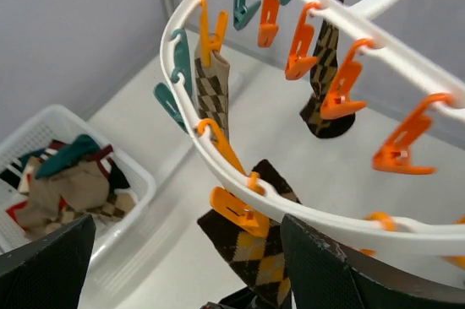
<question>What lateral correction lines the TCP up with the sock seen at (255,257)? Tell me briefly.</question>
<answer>4.8 centimeters right, more or less.</answer>
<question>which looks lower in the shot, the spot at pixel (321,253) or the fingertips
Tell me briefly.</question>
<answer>In the shot, the spot at pixel (321,253) appears lower than the fingertips.</answer>
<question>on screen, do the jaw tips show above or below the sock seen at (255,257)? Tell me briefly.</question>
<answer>The jaw tips appear above the sock seen at (255,257) in the picture.</answer>
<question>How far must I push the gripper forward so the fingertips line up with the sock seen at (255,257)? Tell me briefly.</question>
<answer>It's 2.7 centimeters.</answer>
